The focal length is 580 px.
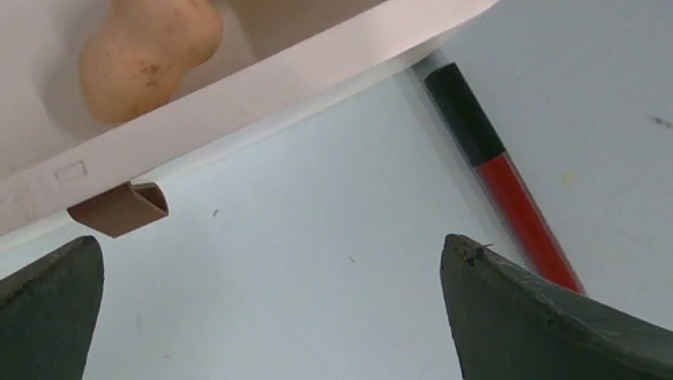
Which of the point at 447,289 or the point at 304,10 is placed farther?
the point at 304,10

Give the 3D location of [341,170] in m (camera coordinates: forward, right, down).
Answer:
(0.226, 0.002, -0.008)

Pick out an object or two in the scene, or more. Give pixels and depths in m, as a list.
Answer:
- red-and-black tube (498, 178): 0.222 m

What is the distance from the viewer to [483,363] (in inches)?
4.83

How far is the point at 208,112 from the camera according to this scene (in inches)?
5.82

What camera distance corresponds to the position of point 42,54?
8.23 inches

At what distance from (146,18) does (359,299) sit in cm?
13.0

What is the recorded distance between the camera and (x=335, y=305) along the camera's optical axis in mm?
228

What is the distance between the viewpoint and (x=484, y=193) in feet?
0.759

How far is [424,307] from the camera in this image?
23.2 centimetres

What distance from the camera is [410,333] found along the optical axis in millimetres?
232

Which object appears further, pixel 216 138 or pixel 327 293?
pixel 327 293

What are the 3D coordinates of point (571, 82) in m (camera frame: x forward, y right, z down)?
(0.233, 0.090, -0.042)

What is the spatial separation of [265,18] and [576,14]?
0.394 ft

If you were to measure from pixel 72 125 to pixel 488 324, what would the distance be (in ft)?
0.545

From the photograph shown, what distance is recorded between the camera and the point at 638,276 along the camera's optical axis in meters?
0.239

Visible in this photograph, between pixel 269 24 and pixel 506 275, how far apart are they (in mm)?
137

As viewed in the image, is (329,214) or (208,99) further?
(329,214)
